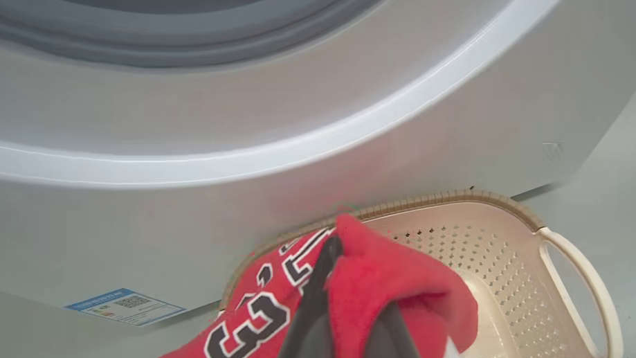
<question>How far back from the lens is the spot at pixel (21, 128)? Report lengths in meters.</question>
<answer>0.147</answer>
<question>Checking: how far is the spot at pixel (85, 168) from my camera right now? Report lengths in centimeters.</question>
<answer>16.7</answer>
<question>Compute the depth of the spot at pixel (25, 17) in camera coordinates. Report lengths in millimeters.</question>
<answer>115</answer>
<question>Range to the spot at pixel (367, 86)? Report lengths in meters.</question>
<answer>0.176</answer>
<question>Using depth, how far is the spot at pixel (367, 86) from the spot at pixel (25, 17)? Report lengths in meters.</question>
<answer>0.137</answer>
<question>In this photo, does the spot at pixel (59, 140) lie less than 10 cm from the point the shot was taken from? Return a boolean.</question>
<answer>false</answer>
